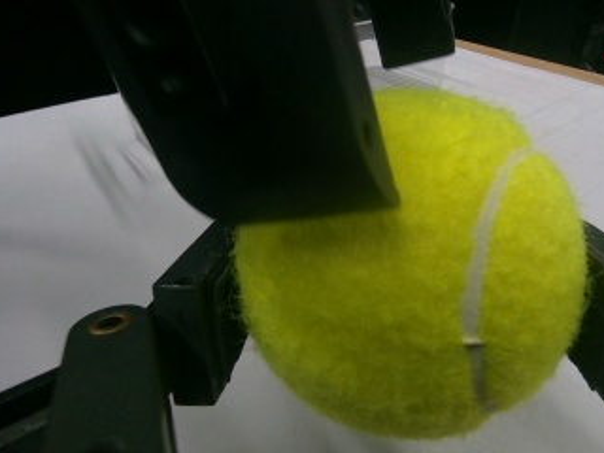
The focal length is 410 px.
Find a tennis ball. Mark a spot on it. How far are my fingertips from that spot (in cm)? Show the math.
Where the fingertips would meet: at (395, 257), depth ≈ 11.2 cm
Tennis ball: at (412, 302), depth ≈ 4.7 cm
Ahead = object depth − fingertip depth = 4.7 − 11.2 = -6.5 cm
Right of the fingertips ≈ -0.3 cm
Down from the fingertips ≈ 0.0 cm
Distance = √(ahead² + right² + down²) = √((-6.5)² + (-0.3)² + 0.0²) = 6.5 cm
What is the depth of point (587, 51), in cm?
148.8
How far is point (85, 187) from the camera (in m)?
0.246
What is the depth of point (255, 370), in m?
0.151
